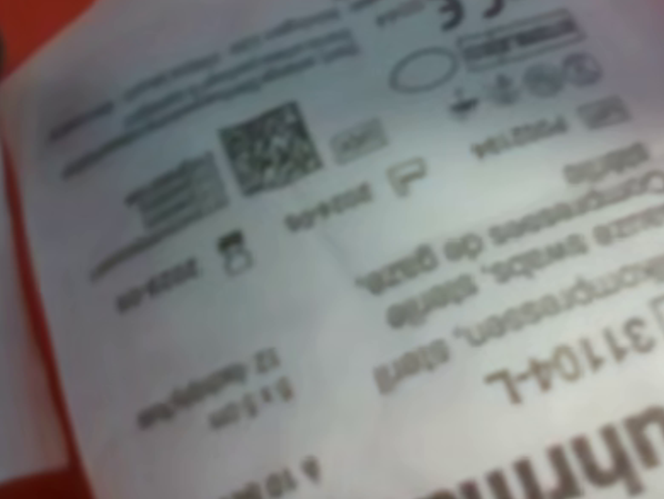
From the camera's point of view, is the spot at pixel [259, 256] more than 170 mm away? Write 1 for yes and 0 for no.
0
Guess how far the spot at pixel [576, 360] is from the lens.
I'd say 86 mm.
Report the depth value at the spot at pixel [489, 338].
Roughly 88 mm.
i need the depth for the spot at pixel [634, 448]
About 83 mm.
